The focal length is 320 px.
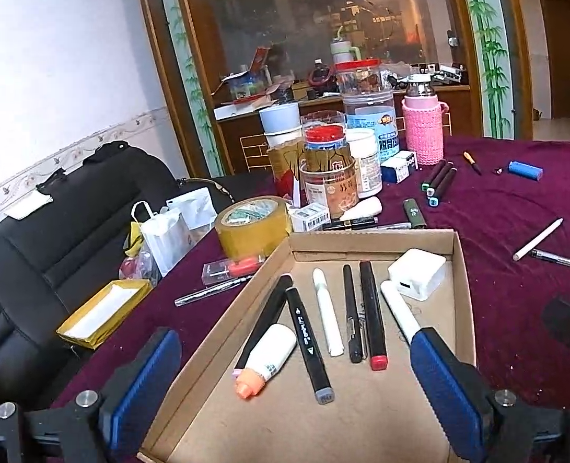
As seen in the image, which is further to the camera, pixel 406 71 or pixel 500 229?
pixel 406 71

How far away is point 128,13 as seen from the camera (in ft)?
4.694

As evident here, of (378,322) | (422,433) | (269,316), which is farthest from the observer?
(269,316)

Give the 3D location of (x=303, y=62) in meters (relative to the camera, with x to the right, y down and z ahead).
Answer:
(0.083, -0.824, 1.415)

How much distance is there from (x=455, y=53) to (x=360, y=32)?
0.440 metres

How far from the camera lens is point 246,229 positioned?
0.419 meters

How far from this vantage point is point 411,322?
0.245m

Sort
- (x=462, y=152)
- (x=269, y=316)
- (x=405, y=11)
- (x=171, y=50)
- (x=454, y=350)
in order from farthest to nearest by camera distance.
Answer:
(x=171, y=50) > (x=405, y=11) > (x=462, y=152) > (x=269, y=316) > (x=454, y=350)

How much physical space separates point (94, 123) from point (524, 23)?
202.7 cm

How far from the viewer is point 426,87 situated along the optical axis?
0.533m

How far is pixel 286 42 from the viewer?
1377 millimetres

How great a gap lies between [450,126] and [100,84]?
1.706 metres

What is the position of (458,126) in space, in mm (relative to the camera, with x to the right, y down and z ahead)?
(725, -448, 1156)

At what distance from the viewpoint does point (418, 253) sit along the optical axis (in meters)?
0.310

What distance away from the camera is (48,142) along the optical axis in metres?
1.116

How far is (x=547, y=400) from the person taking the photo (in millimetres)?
154

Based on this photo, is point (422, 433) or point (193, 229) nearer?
point (422, 433)

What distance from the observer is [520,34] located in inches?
33.79

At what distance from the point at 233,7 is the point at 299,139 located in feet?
4.372

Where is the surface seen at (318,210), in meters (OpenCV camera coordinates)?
(0.048, -0.030, 0.450)

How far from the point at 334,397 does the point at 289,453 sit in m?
0.054

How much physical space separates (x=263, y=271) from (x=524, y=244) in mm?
323

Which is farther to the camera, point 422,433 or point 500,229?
point 500,229
